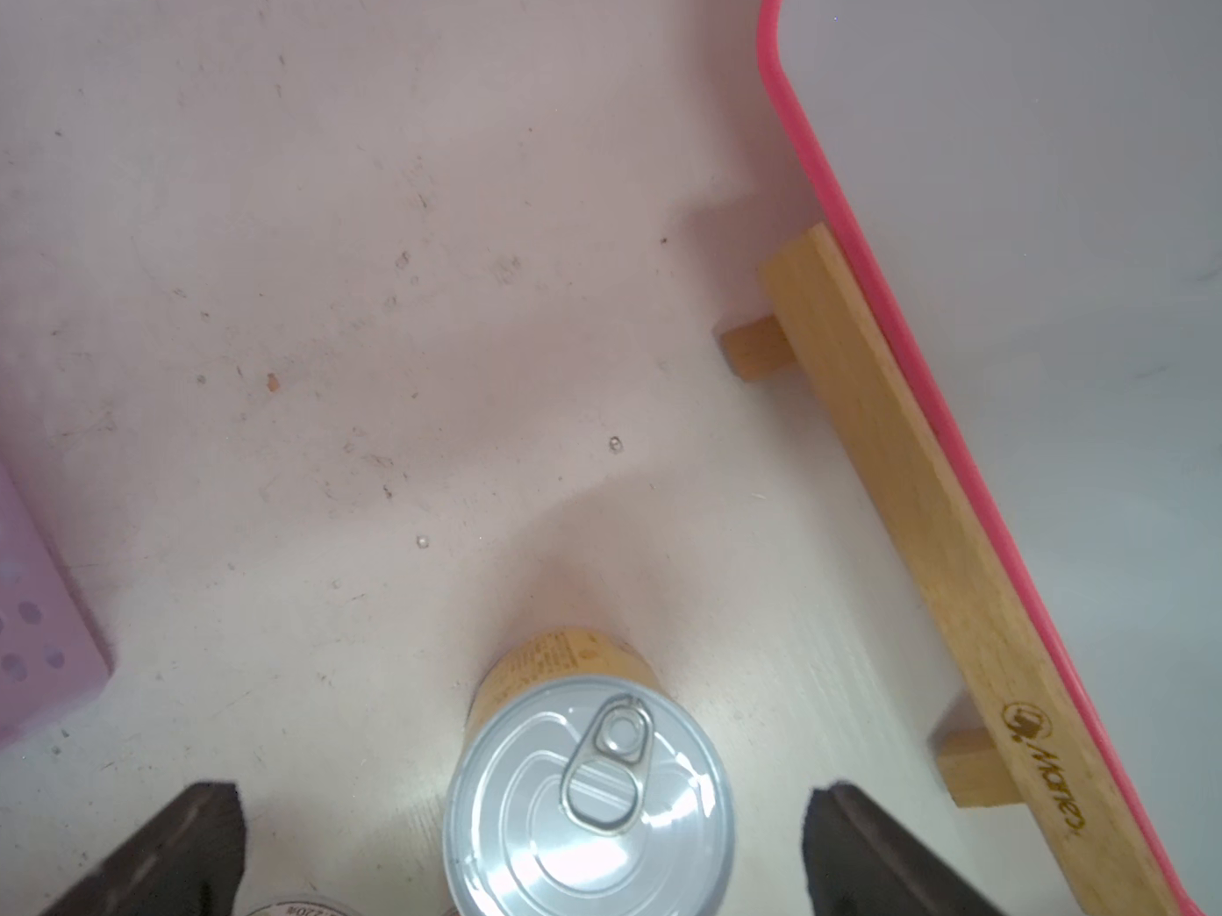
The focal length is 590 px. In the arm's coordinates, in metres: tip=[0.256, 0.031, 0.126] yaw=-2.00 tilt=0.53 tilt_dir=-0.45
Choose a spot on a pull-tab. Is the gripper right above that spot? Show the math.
Pull-tab: pixel (611, 757)
Spot straight below the gripper: (539, 706)
Error right in the picture: about 0.019 m
Error up in the picture: about -0.012 m
Picture right, in the arm's axes = (cos(yaw), sin(yaw)) = (cos(-2.00), sin(-2.00)) = (-0.416, -0.909)
Picture up, in the arm's axes = (-sin(yaw), cos(yaw)) = (0.909, -0.416)
Move = error right * picture right + error up * picture up = 0.019 * (-0.416, -0.909) + (-0.012) * (0.909, -0.416) = (-0.019, -0.012) m
New position = tip + move = (0.256, 0.031) + (-0.019, -0.012) = (0.237, 0.019) m
Distance to move = sqrt((-0.019)^2 + (-0.012)^2) = 0.022 m
Lined up (within 0.02 m)? 0.022 >= 0.02, so no
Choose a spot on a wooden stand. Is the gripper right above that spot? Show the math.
Wooden stand: pixel (1032, 761)
Spot straight below the gripper: (539, 706)
Error right in the picture: about 0.134 m
Error up in the picture: about -0.014 m
Picture right, in the arm's axes = (cos(yaw), sin(yaw)) = (cos(-2.00), sin(-2.00)) = (-0.416, -0.909)
Picture up, in the arm's axes = (-sin(yaw), cos(yaw)) = (0.909, -0.416)
Move = error right * picture right + error up * picture up = 0.134 * (-0.416, -0.909) + (-0.014) * (0.909, -0.416) = (-0.068, -0.116) m
New position = tip + move = (0.256, 0.031) + (-0.068, -0.116) = (0.188, -0.085) m
Distance to move = sqrt((-0.068)^2 + (-0.116)^2) = 0.134 m
Lined up (within 0.02 m)? 0.134 >= 0.02, so no
